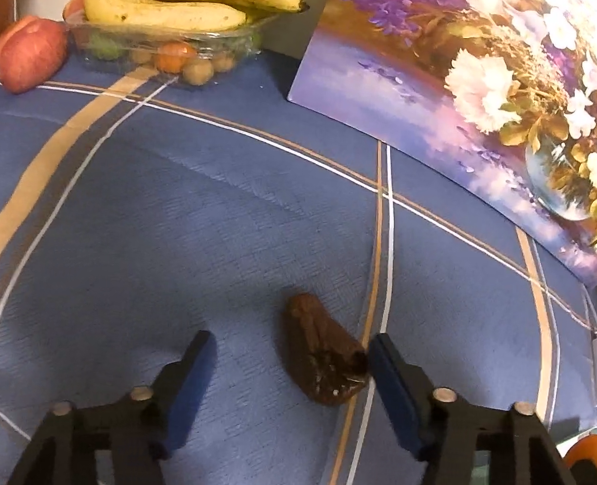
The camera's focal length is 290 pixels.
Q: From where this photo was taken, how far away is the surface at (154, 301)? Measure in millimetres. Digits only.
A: 120
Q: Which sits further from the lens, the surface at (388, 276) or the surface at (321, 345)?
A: surface at (388, 276)
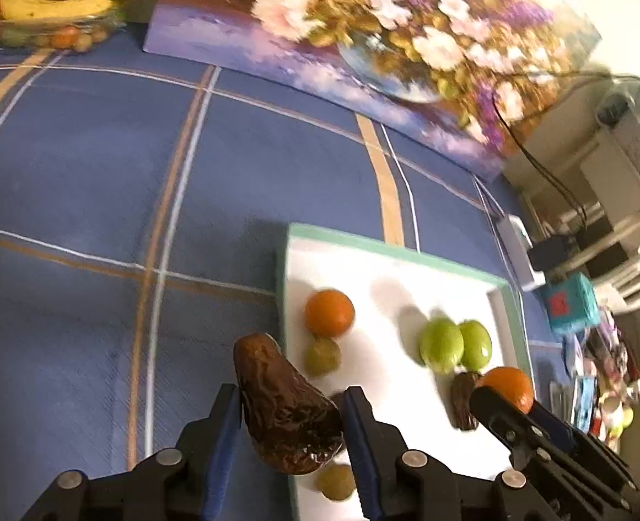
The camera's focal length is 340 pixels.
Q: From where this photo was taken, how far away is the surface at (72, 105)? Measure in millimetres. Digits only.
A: 225
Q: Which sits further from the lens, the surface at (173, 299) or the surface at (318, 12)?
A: surface at (318, 12)
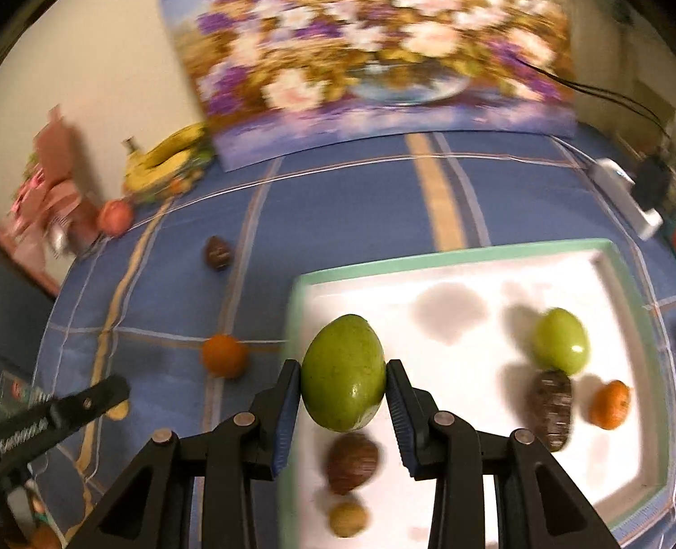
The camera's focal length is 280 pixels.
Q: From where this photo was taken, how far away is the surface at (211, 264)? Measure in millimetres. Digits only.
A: 262
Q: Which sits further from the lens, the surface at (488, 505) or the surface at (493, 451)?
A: surface at (488, 505)
